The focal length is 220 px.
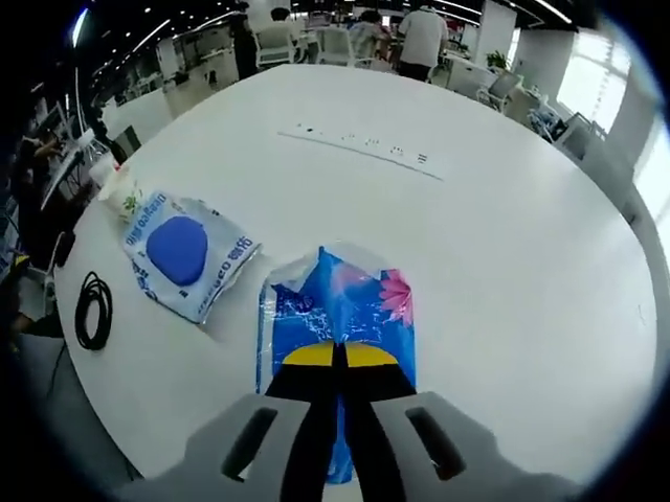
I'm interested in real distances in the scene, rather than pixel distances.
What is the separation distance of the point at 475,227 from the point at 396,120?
28.0cm

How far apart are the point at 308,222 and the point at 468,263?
0.609 feet

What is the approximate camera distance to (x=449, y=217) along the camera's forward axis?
9.91 inches

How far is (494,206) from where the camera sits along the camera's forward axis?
268 millimetres

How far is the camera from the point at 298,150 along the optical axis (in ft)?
1.048

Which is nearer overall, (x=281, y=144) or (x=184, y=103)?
(x=281, y=144)

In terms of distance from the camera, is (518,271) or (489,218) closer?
(518,271)

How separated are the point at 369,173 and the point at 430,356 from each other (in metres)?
0.236

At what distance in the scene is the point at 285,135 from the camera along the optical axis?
13.61 inches

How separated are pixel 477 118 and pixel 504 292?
540 mm

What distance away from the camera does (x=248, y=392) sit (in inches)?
5.78

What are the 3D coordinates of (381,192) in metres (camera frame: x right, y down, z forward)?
(0.053, -0.069, 0.269)

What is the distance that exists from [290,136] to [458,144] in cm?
31.6

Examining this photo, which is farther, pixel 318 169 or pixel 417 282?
pixel 318 169

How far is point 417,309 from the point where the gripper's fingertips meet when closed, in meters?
0.088

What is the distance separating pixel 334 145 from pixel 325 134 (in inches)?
1.68

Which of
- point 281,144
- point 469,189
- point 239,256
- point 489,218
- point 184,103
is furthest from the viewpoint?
point 184,103

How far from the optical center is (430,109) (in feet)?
1.474

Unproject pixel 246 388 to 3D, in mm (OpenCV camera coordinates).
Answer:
(-79, 120, 149)

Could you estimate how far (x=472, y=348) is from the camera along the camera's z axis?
16.7 centimetres

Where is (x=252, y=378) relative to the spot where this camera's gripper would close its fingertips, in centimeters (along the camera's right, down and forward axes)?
(-8.5, 5.6, 2.7)

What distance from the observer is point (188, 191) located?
0.897ft

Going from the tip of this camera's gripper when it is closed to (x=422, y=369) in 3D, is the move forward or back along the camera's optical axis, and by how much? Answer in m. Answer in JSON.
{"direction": "forward", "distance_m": 0.033}

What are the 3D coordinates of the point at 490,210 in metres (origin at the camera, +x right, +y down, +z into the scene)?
(0.217, -0.053, 0.263)

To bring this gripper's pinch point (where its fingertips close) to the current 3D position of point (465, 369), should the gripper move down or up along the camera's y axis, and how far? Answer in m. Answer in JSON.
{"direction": "down", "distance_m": 0.057}

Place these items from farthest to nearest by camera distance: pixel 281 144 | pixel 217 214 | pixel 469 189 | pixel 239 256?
pixel 281 144 → pixel 469 189 → pixel 217 214 → pixel 239 256

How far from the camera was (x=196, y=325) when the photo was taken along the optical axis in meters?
0.175
